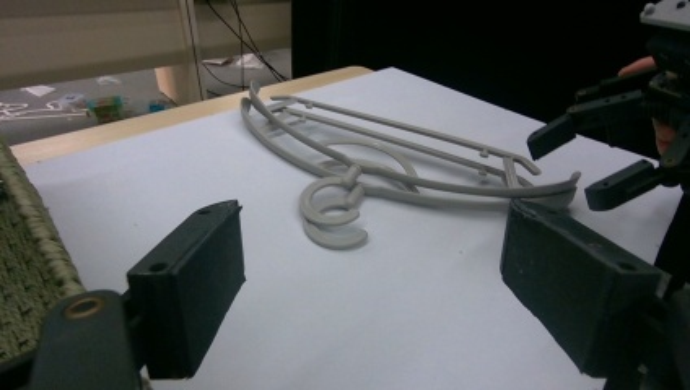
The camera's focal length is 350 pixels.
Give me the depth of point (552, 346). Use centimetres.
Around 25.3cm.
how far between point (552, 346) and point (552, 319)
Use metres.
Around 0.215m.
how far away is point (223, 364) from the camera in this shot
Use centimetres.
Around 22.1cm.
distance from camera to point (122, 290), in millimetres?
Around 257mm.
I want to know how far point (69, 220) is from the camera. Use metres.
Around 0.309m.
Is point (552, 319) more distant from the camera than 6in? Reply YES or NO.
NO.
